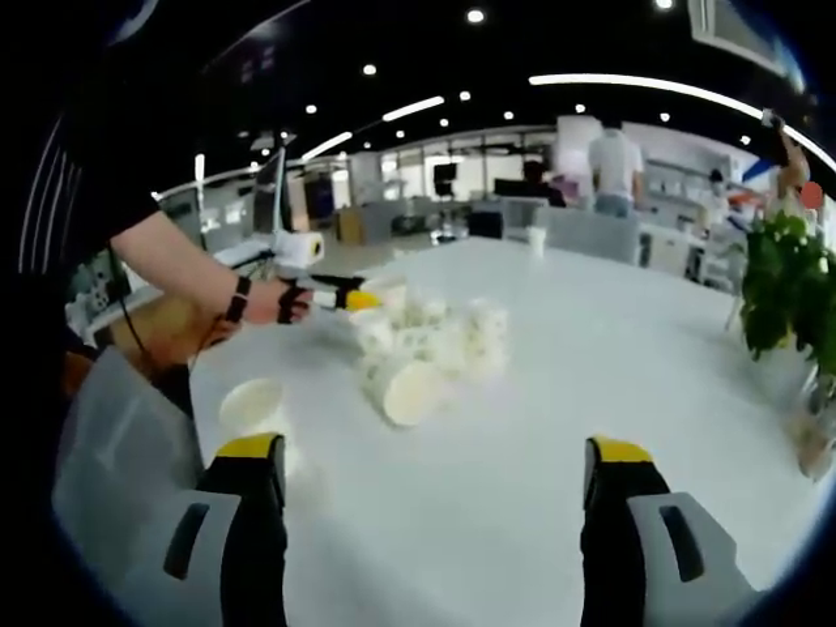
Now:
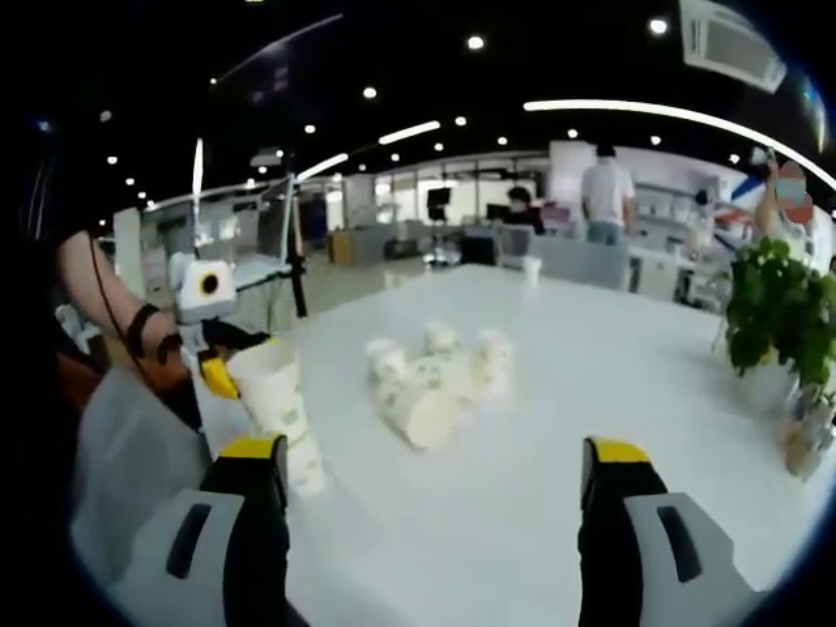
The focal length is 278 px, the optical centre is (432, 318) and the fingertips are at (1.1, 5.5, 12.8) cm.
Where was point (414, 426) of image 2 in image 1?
[393, 402]
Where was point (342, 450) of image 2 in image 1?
[317, 425]
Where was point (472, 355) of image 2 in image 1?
[463, 326]
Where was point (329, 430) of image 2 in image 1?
[309, 405]
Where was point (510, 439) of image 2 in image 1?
[501, 417]
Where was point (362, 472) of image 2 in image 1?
[338, 449]
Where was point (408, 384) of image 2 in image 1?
[392, 356]
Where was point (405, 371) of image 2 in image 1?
[390, 342]
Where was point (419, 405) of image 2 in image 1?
[397, 380]
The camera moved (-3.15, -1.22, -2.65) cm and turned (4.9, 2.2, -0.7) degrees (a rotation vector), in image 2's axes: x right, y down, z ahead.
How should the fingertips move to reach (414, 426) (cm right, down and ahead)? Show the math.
Same point in image 1: (393, 402)
Lens distortion: small
With the camera's turn undone = (393, 402) rotated by (-4.9, -2.2, 0.7) degrees = (379, 429)
Shift in x = 379 - 414 = -35 px
Pixels from centre = 379 - 432 = -53 px
Depth = (focal length * move right - pixels from centre * move ahead) / shift = (278 * (-3.15) - (-53) * (-2.65)) / (-35) = (-875.7 - 140.45) / (-35) = -1016.15 / (-35) = 29.0 cm
Right of the camera: about -2.0 cm
Down from the camera: about 12.0 cm
Offset = (right, down, depth) - fingertips = (-2.0, 12.0, 29.0) - (1.1, 5.5, 12.8) = (-3.1, 6.5, 16.2) cm
Between the fingers? no
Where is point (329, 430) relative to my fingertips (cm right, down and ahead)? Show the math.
Same point in image 1: (309, 405)
Lens distortion: too large to triangulate
Depth: about 32.7 cm
Right of the camera: about -13.5 cm
Down from the camera: about 14.8 cm
Offset = (right, down, depth) - fingertips = (-13.5, 14.8, 32.7) - (1.1, 5.5, 12.8) = (-14.6, 9.3, 19.9) cm
Between the fingers? no
